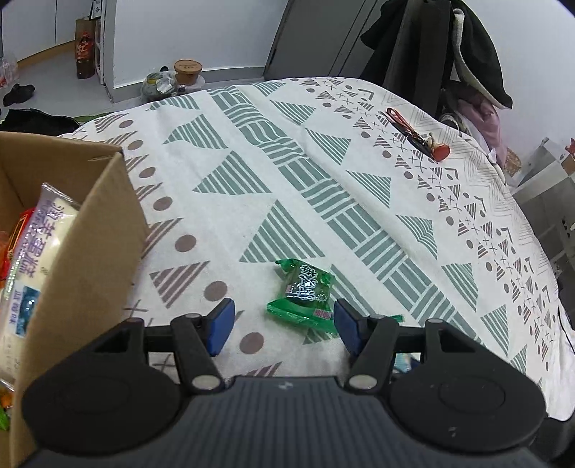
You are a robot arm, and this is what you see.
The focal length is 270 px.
**Question:** The spot at pixel [315, 120] is less than 800 millimeters from camera, true? (Y/N)
**Answer:** Y

**Question:** Where along the depth axis is the spot at pixel [174, 166], counting from the camera in mm? Number only.
**Answer:** 245

**Question:** Measured from the camera, is the spot at pixel [250, 22] farther than the spot at pixel [178, 125]? (Y/N)
**Answer:** Y

**Question:** i need the depth for the spot at pixel [240, 349]
Report lengths in mm. Number only.
**Answer:** 170

